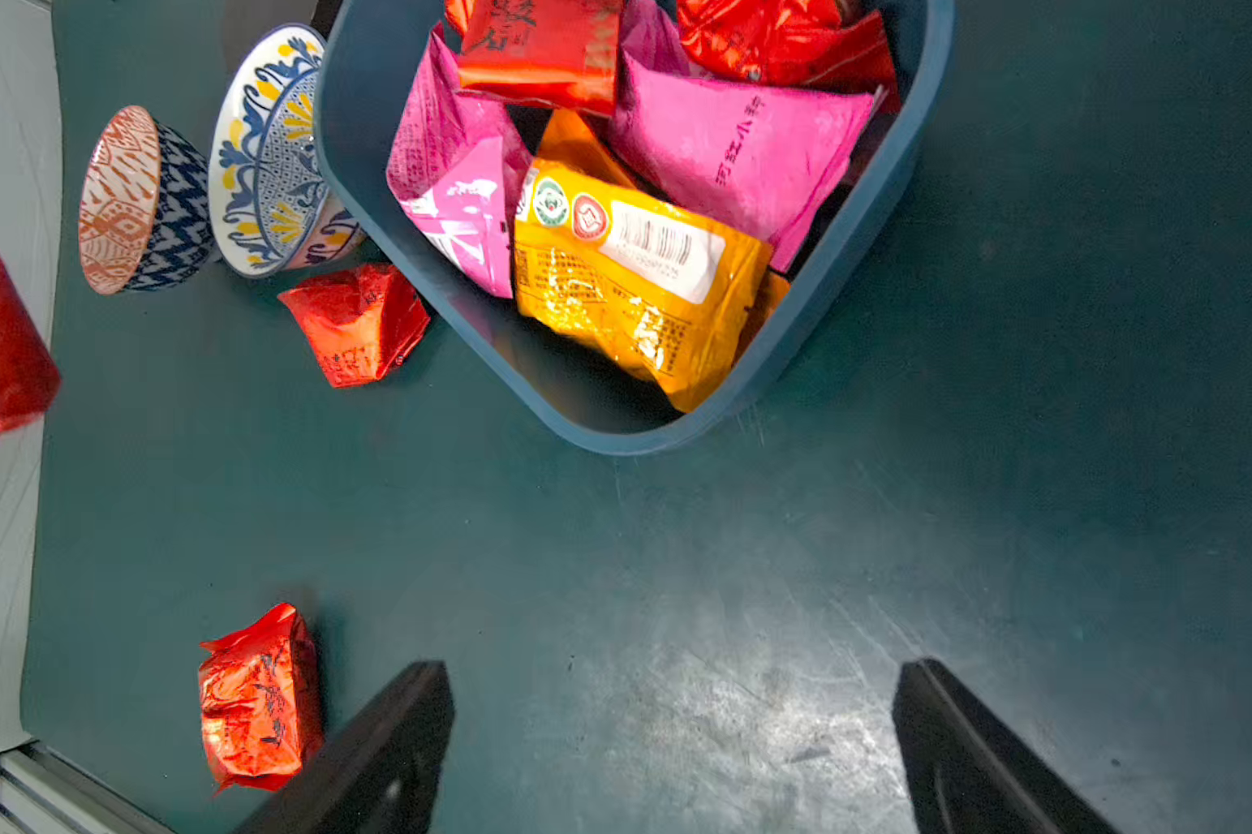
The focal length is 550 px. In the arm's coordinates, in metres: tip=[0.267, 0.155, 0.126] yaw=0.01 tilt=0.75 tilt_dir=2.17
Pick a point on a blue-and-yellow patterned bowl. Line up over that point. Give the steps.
Blue-and-yellow patterned bowl: pixel (280, 221)
Where the gripper would land: (799, 585)
Error right in the image ~ -0.286 m
Error up in the image ~ 0.174 m
Image right, in the arm's axes = (cos(yaw), sin(yaw)) = (cos(0.01), sin(0.01)) = (1.000, 0.010)
Image up, in the arm's axes = (-sin(yaw), cos(yaw)) = (-0.010, 1.000)
Move = error right * image right + error up * image up = -0.286 * (1.000, 0.010) + 0.174 * (-0.010, 1.000) = (-0.288, 0.171) m
Goal = tip + move = (0.267, 0.155) + (-0.288, 0.171) = (-0.021, 0.326) m
Distance to move = sqrt((-0.288)**2 + 0.171**2) = 0.335 m
Lined up before the move (within 0.02 m)? 0.335 >= 0.02, so no
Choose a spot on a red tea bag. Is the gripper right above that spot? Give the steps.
Red tea bag: pixel (539, 45)
Where the gripper would land: (799, 585)
Error right in the image ~ -0.075 m
Error up in the image ~ 0.185 m
Image right, in the arm's axes = (cos(yaw), sin(yaw)) = (cos(0.01), sin(0.01)) = (1.000, 0.010)
Image up, in the arm's axes = (-sin(yaw), cos(yaw)) = (-0.010, 1.000)
Move = error right * image right + error up * image up = -0.075 * (1.000, 0.010) + 0.185 * (-0.010, 1.000) = (-0.077, 0.184) m
Goal = tip + move = (0.267, 0.155) + (-0.077, 0.184) = (0.190, 0.339) m
Distance to move = sqrt((-0.077)**2 + 0.184**2) = 0.199 m
Lined up (within 0.02 m)? 0.199 >= 0.02, so no
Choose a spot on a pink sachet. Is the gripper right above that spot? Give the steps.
Pink sachet: pixel (470, 213)
Where the gripper would land: (799, 585)
Error right in the image ~ -0.100 m
Error up in the image ~ 0.126 m
Image right, in the arm's axes = (cos(yaw), sin(yaw)) = (cos(0.01), sin(0.01)) = (1.000, 0.010)
Image up, in the arm's axes = (-sin(yaw), cos(yaw)) = (-0.010, 1.000)
Move = error right * image right + error up * image up = -0.100 * (1.000, 0.010) + 0.126 * (-0.010, 1.000) = (-0.101, 0.125) m
Goal = tip + move = (0.267, 0.155) + (-0.101, 0.125) = (0.166, 0.280) m
Distance to move = sqrt((-0.101)**2 + 0.125**2) = 0.161 m
Lined up (within 0.02 m)? 0.161 >= 0.02, so no
